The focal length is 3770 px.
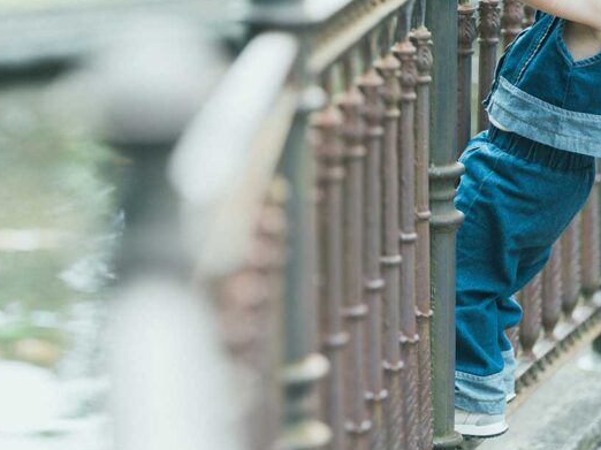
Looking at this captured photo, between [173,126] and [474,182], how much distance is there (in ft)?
13.4

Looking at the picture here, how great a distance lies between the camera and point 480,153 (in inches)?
284

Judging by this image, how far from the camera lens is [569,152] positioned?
7.12m

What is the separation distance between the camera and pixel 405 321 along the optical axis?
622 cm

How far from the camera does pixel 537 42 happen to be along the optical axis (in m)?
7.14

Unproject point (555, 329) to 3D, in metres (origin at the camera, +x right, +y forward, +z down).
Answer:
(0.58, 8.54, 0.24)

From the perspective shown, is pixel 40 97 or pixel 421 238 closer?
pixel 421 238

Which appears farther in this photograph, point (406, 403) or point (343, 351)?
point (406, 403)

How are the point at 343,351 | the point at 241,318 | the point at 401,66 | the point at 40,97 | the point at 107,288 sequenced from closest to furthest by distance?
1. the point at 241,318
2. the point at 343,351
3. the point at 401,66
4. the point at 107,288
5. the point at 40,97

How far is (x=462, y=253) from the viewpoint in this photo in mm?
7227

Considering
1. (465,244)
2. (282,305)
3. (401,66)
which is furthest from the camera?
(465,244)

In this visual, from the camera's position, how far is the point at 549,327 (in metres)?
8.51

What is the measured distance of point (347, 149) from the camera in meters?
5.10

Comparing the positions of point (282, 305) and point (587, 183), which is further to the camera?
point (587, 183)

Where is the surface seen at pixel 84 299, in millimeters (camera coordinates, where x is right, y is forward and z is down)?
(-745, 13009, 258)

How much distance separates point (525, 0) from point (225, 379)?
3.62 m

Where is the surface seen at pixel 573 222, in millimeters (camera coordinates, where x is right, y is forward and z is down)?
(636, 8794, -6)

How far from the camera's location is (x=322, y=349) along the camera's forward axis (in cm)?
492

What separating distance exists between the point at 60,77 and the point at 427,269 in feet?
53.1

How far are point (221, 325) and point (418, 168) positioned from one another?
3123 mm

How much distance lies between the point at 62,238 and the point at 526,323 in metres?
6.78

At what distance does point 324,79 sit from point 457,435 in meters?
2.35

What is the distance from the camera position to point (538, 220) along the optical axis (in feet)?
23.5
